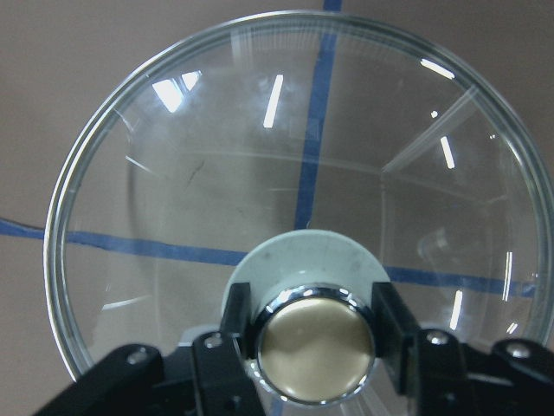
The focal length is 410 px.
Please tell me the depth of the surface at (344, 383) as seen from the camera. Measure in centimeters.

About 13.5cm.

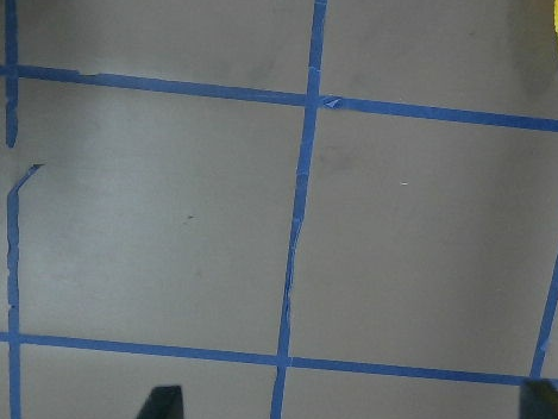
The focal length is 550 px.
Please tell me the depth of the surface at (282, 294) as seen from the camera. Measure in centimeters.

About 49.7cm.

